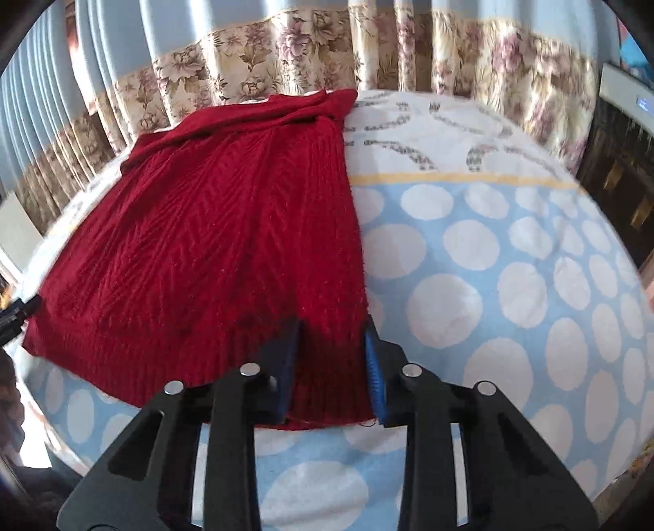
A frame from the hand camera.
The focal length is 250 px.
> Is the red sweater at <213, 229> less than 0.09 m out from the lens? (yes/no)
no
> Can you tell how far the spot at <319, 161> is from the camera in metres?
0.229 m
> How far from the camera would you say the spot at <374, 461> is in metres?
0.085 m
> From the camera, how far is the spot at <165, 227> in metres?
0.197 m
